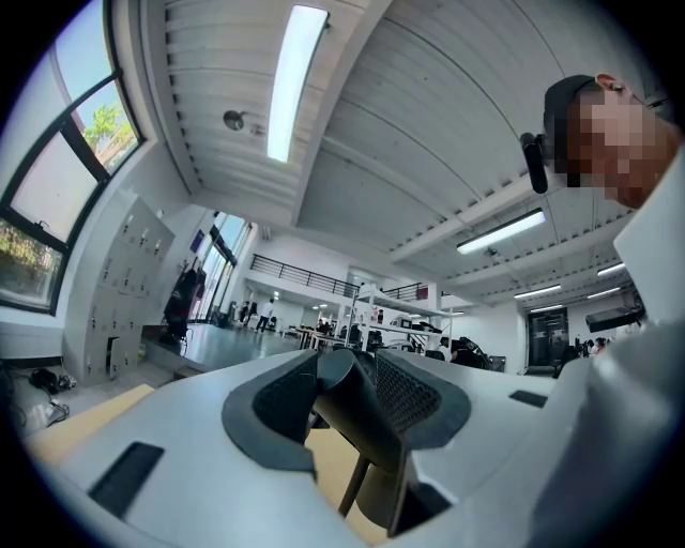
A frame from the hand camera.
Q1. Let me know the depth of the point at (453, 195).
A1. 1.56 m

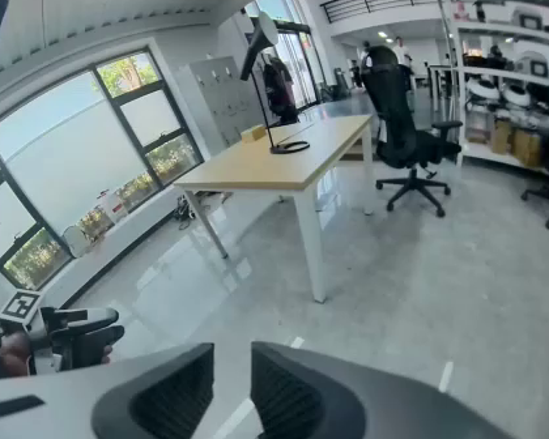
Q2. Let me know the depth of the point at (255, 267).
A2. 1.41 m

